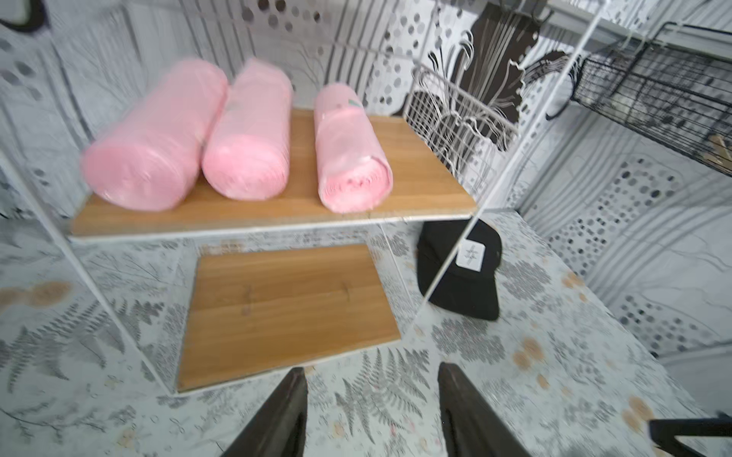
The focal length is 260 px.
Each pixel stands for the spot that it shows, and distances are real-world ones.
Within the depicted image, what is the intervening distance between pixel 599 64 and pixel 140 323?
0.927 m

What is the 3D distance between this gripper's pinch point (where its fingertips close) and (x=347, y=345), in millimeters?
303

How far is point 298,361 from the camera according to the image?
34.7 centimetres

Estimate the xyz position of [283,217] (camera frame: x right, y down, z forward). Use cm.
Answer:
(-6.1, -0.8, 18.1)

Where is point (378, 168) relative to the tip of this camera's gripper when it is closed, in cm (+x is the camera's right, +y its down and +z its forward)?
(0.6, -9.2, 8.8)

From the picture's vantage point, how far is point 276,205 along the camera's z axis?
189 millimetres

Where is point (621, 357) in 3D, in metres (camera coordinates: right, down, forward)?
(0.484, 0.231, 0.495)

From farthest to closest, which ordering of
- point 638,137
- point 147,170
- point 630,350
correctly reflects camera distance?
1. point 638,137
2. point 630,350
3. point 147,170

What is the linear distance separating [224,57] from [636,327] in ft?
3.147

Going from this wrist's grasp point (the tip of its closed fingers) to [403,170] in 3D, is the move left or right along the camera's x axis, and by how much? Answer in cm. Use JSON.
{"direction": "right", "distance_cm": 3.4}

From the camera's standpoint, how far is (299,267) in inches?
17.70

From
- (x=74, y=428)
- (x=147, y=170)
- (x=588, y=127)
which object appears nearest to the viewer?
(x=147, y=170)

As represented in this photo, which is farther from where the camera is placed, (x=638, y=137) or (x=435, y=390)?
(x=638, y=137)

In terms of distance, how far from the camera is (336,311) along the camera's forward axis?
40.9 cm

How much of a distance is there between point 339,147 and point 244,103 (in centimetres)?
7.8

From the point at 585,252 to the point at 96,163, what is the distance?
90.3cm

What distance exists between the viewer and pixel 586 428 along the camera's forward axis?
1.268ft

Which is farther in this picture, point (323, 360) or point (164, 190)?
point (323, 360)

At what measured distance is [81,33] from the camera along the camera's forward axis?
0.301 m

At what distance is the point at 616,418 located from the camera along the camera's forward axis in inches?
16.06

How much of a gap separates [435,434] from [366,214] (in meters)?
0.307

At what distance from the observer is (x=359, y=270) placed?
47.3cm

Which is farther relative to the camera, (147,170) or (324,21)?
(324,21)

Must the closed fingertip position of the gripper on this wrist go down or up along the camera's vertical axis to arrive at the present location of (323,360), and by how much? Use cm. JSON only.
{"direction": "down", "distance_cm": 12.3}

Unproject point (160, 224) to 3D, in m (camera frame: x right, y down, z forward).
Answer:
(-0.129, -0.003, 0.158)

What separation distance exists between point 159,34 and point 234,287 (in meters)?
0.327

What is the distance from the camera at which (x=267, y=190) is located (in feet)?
0.555
